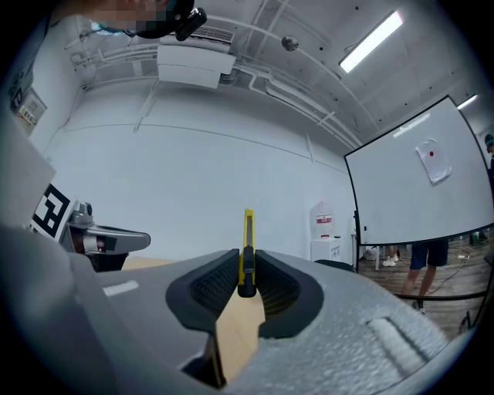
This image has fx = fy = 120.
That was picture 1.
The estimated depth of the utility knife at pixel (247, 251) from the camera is 10.6cm.
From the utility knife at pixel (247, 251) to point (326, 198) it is 196.8cm.
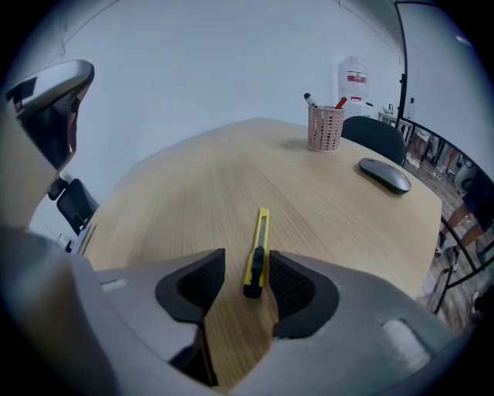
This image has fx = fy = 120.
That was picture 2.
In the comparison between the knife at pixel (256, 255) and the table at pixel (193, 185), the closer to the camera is the knife.
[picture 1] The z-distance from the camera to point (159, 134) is 98.4cm.
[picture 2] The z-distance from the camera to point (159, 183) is 28.1cm.
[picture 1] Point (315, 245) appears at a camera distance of 125.1cm.
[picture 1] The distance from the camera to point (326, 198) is 163.8cm.
